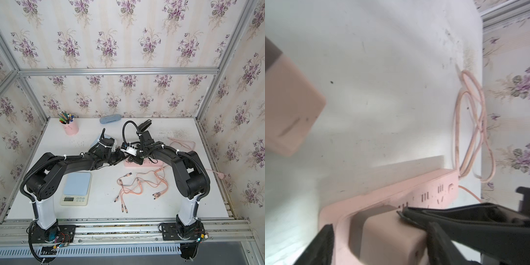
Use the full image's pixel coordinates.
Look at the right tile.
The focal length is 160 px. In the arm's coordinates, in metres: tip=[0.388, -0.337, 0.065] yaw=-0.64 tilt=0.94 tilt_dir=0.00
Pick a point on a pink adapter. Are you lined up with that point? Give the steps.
Pink adapter: pixel (388, 248)
Spot straight below the gripper: (378, 230)
Offset right in the picture ≈ -0.003 m
Offset up in the picture ≈ -0.005 m
Picture right, in the arm's axes = (cos(yaw), sin(yaw)) = (cos(-0.64), sin(-0.64)) = (0.802, -0.597)
Picture up, in the arm's axes = (-sin(yaw), cos(yaw)) = (0.597, 0.802)
Move = offset right × picture right + offset up × picture up = -0.003 × (0.802, -0.597) + (-0.005) × (0.597, 0.802) = (-0.005, -0.002) m
Target = tip + move = (0.388, -0.337) + (-0.005, -0.002) = (0.383, -0.339) m
Length of the move = √((-0.005)² + (-0.002)²) = 0.005 m
Lined up (within 0.02 m)? 0.005 < 0.02, so yes
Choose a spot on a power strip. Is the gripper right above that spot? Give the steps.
Power strip: pixel (416, 192)
Spot straight below the gripper: (378, 230)
Offset right in the picture ≈ 0.077 m
Offset up in the picture ≈ 0.002 m
Picture right, in the arm's axes = (cos(yaw), sin(yaw)) = (cos(-0.64), sin(-0.64)) = (0.802, -0.597)
Picture up, in the arm's axes = (-sin(yaw), cos(yaw)) = (0.597, 0.802)
Move = offset right × picture right + offset up × picture up = 0.077 × (0.802, -0.597) + 0.002 × (0.597, 0.802) = (0.063, -0.044) m
Target = tip + move = (0.388, -0.337) + (0.063, -0.044) = (0.451, -0.381) m
Length of the move = √(0.063² + (-0.044)²) = 0.077 m
Lined up (within 0.02 m)? 0.077 ≥ 0.02, so no
